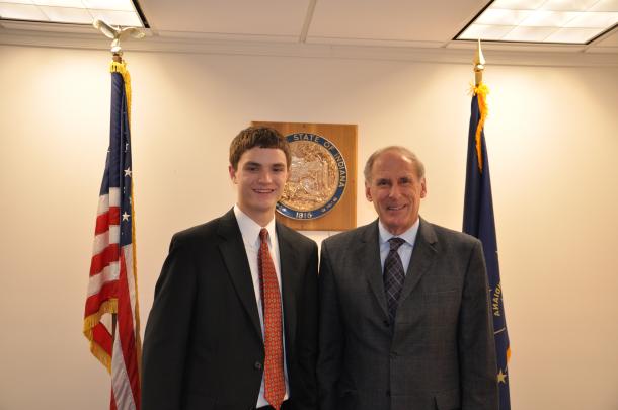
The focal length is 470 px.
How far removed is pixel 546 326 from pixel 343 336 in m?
2.24

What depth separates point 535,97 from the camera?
345 cm

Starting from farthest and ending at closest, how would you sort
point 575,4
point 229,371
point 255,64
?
point 255,64 → point 575,4 → point 229,371

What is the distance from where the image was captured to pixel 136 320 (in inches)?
105

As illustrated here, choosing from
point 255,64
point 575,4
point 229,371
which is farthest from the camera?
point 255,64

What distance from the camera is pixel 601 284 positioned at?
344cm

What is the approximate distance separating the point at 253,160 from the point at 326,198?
61.2 inches

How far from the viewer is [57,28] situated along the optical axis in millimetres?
3049

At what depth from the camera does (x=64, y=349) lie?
309 cm

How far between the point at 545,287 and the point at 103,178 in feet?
10.1

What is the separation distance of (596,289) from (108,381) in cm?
349

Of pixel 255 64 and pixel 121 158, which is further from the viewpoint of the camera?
pixel 255 64

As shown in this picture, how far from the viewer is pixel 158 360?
1.59 meters

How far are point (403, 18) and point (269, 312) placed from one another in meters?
2.09

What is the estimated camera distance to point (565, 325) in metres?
3.40

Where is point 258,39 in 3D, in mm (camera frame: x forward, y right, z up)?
(3205, -343, 1130)

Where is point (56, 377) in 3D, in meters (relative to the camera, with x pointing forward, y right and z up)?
(3.07, -1.66, -1.13)

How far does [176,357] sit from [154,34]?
2356 mm

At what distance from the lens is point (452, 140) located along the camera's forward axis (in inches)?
134

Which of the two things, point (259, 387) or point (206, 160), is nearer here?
point (259, 387)

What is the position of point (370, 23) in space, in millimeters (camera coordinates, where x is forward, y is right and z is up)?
(2969, 388, 1149)

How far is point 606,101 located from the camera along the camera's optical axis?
3.51 meters

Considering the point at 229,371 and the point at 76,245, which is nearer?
the point at 229,371
